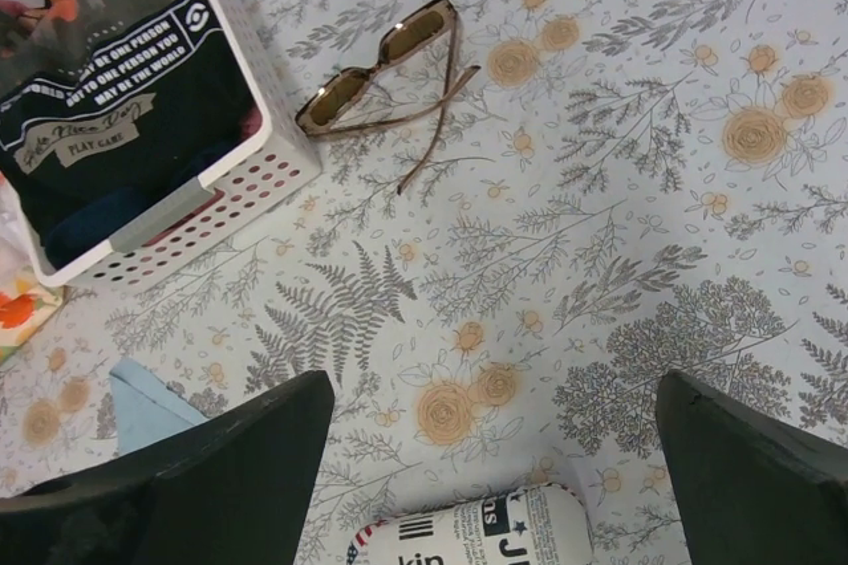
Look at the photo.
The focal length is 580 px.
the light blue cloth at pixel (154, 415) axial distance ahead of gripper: 14.8 centimetres
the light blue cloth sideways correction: left by 27.3 centimetres
